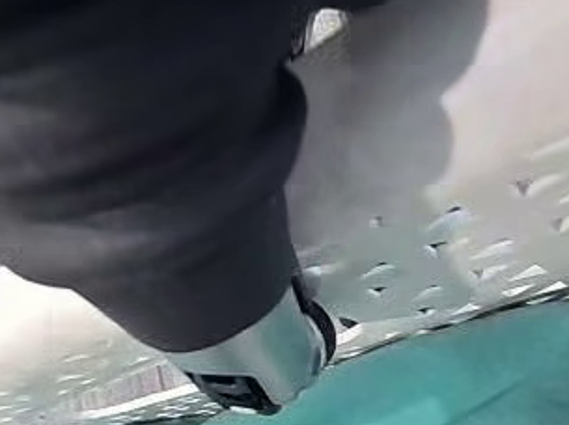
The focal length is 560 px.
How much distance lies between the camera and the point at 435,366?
0.419 ft

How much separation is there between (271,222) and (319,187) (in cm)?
1.1

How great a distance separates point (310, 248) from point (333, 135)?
0.067 feet

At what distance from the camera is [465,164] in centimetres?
6.7

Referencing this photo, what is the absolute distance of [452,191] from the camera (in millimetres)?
71

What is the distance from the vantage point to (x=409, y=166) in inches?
2.62

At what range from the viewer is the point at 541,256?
103mm

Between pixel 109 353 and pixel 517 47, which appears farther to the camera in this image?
pixel 109 353

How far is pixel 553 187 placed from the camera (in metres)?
0.08

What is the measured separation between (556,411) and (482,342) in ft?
0.07

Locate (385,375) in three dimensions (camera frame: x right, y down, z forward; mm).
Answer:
(25, 40, 133)

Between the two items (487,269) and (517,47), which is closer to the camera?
(517,47)

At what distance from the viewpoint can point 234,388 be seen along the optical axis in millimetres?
79

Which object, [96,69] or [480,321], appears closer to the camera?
[96,69]

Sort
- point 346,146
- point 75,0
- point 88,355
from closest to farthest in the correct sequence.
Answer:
1. point 75,0
2. point 346,146
3. point 88,355

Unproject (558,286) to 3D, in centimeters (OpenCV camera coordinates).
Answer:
(5.8, 1.6, 11.8)

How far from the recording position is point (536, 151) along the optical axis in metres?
0.07

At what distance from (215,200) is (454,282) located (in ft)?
0.22

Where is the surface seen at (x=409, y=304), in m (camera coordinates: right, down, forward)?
(0.026, 0.019, 0.114)

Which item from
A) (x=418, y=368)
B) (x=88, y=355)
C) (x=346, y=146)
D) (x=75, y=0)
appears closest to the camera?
(x=75, y=0)

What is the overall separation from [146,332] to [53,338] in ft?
0.12

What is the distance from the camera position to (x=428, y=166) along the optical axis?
0.07 meters
